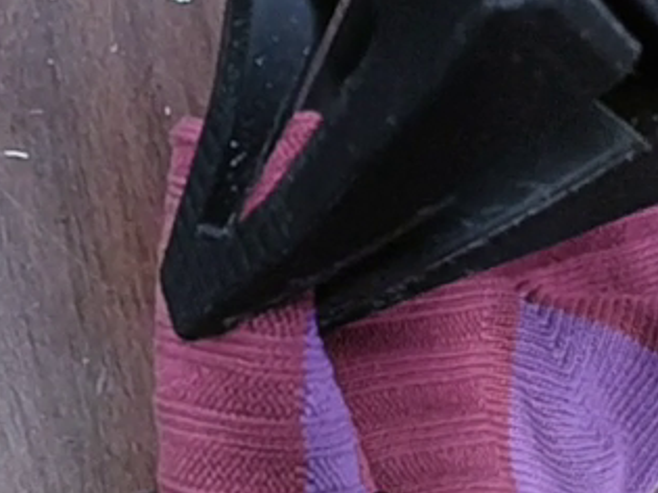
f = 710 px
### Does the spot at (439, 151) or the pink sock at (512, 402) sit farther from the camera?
the pink sock at (512, 402)

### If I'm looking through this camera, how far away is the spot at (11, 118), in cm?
12 cm

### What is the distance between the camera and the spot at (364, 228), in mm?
79 mm

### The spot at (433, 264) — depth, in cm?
9 cm

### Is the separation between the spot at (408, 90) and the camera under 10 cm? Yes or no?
yes

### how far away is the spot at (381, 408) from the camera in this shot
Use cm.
12 cm

